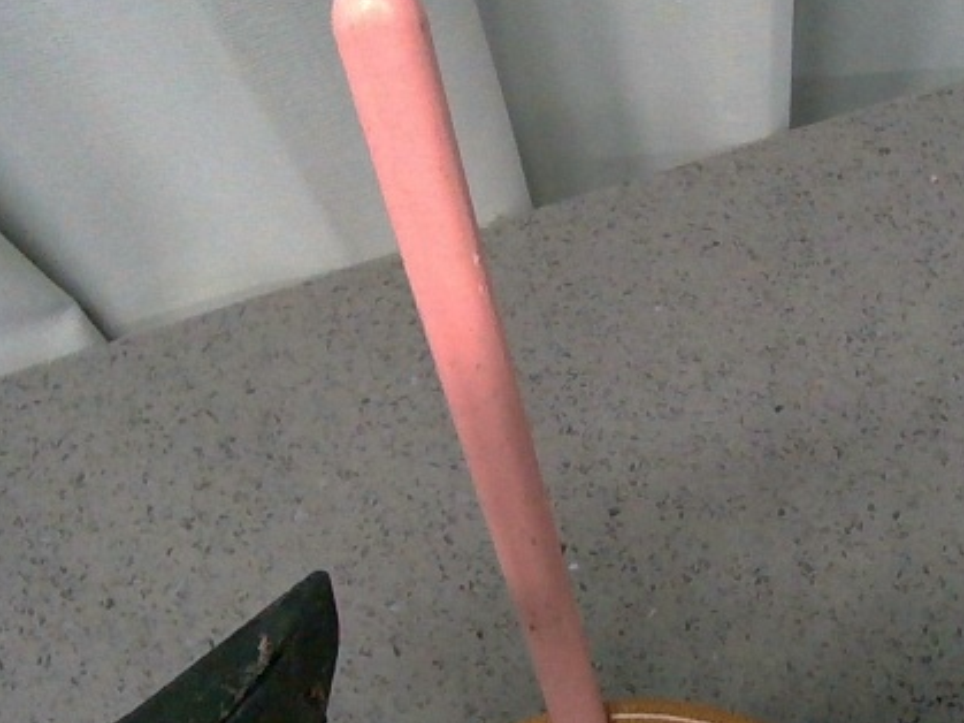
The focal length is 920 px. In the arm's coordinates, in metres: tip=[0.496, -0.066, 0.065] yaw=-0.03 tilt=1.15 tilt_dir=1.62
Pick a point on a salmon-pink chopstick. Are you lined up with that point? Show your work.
Salmon-pink chopstick: at (383, 40)
Where the gripper would land if lowered straight down: (710, 688)
Offset right in the picture ≈ -0.019 m
Offset up in the picture ≈ 0.024 m
Picture right, in the arm's axes = (cos(yaw), sin(yaw)) = (cos(-0.03), sin(-0.03)) = (1.000, -0.030)
Picture up, in the arm's axes = (-sin(yaw), cos(yaw)) = (0.030, 1.000)
Move = offset right × picture right + offset up × picture up = -0.019 × (1.000, -0.030) + 0.024 × (0.030, 1.000) = (-0.018, 0.025) m
New position = tip + move = (0.496, -0.066) + (-0.018, 0.025) = (0.478, -0.041) m
Length of the move = √((-0.018)² + 0.025²) = 0.031 m
Lined up (within 0.02 m)? 0.031 ≥ 0.02, so no
